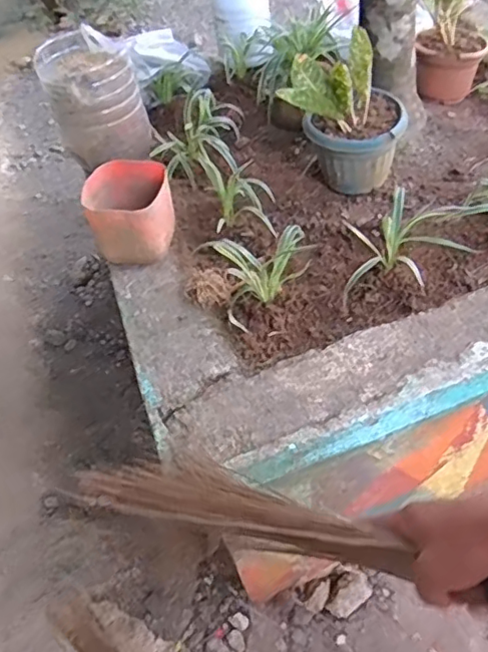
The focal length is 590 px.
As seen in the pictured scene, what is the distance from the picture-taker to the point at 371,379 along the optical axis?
85.9 cm

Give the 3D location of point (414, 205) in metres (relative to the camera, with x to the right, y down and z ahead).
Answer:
(0.330, -0.234, 1.100)

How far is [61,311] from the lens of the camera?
183.5 centimetres

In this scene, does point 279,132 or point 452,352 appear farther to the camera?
point 279,132

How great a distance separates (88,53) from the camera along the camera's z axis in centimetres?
124.0

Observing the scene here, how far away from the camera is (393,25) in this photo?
3.522 feet

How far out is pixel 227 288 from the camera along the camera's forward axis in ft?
3.343

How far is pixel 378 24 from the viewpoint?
1082mm

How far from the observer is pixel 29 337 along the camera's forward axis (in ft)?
5.804

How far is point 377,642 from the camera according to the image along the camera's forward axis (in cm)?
119.2

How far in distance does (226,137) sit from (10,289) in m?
0.970

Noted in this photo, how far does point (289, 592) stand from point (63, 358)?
2.928 ft

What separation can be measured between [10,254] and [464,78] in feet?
5.054

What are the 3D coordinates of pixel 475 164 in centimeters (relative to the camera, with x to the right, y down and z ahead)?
(48.4, -33.9, 117.3)

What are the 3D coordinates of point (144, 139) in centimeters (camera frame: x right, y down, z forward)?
(-21.6, -40.8, 126.8)

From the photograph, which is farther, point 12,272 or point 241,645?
point 12,272

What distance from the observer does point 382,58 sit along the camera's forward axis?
1112mm

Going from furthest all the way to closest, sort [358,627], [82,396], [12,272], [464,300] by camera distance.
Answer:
1. [12,272]
2. [82,396]
3. [358,627]
4. [464,300]

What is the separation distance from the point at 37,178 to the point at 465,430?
1924 mm

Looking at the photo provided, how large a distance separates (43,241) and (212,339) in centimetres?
133.0

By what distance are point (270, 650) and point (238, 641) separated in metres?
0.065

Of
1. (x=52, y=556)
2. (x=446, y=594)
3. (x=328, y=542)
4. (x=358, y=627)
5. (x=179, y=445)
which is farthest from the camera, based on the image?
(x=52, y=556)

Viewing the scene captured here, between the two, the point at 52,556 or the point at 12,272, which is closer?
the point at 52,556
